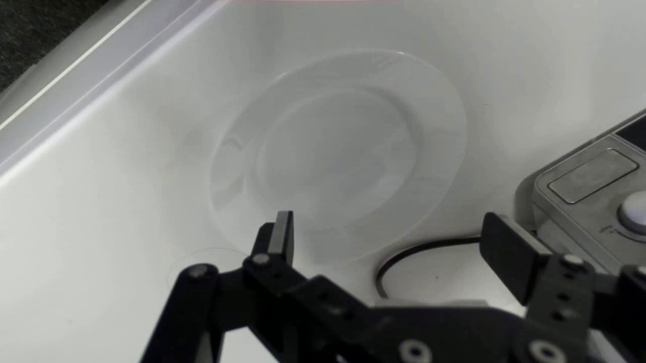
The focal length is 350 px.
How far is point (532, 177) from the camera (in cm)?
33.7
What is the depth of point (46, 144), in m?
0.193
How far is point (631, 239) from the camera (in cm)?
25.1
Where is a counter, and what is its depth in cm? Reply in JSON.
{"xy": [509, 66], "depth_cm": 24.2}
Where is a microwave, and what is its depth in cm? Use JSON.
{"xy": [590, 182], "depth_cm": 28.7}
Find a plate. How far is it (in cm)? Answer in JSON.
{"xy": [336, 151], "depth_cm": 24.8}
